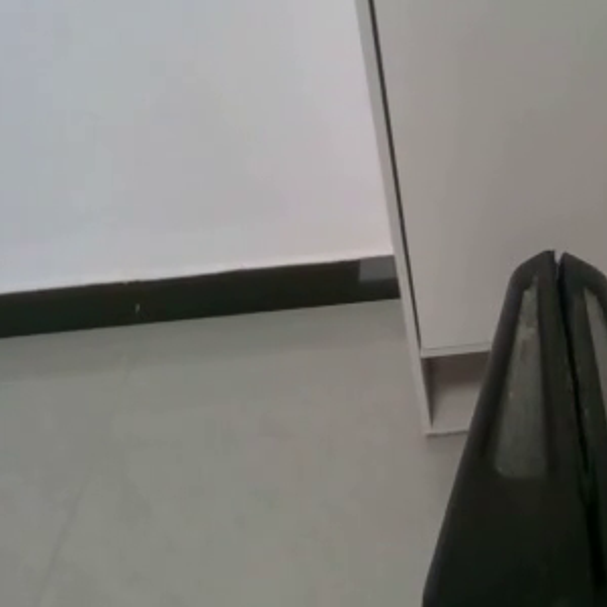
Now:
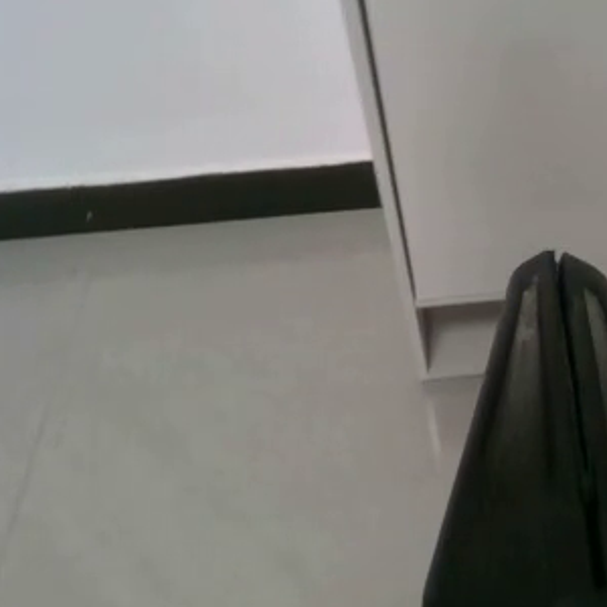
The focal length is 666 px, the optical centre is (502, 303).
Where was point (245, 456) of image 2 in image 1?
[269, 504]
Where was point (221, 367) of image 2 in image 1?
[249, 430]
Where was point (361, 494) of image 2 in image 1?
[373, 534]
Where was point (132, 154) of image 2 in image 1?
[181, 253]
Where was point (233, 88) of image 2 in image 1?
[271, 195]
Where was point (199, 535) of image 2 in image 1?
[226, 573]
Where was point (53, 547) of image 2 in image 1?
[92, 587]
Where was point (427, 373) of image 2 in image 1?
[431, 427]
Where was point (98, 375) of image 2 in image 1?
[139, 439]
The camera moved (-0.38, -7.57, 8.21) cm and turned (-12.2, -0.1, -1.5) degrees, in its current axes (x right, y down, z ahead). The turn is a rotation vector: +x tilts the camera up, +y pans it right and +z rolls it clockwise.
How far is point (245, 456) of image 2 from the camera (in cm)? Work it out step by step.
In image 1: (269, 504)
Lens distortion: small
Without the rotation = (269, 504) rotated by (12.2, 0.1, 1.5) degrees = (276, 351)
Shift in y = 351 − 456 = -105 px
Pixels from centre = 351 − 303 = 48 px
Depth = (focal length × move down − pixels from centre × move ahead) / shift = (666 × (-7.57) − 48 × 8.21) / (-105) = (-5041.62 − 394.08) / (-105) = -5435.7 / (-105) = 51.8 cm
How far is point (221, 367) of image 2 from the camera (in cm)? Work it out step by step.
In image 1: (249, 430)
Lens distortion: small
Without the rotation = (249, 430) rotated by (12.2, 0.1, 1.5) degrees = (253, 280)
Shift in y = 280 − 367 = -87 px
Pixels from centre = 280 − 303 = -23 px
Depth = (focal length × move down − pixels from centre × move ahead) / shift = (666 × (-7.57) − (-23) × 8.21) / (-87) = (-5041.62 − (-188.83)) / (-87) = -4852.79 / (-87) = 55.8 cm
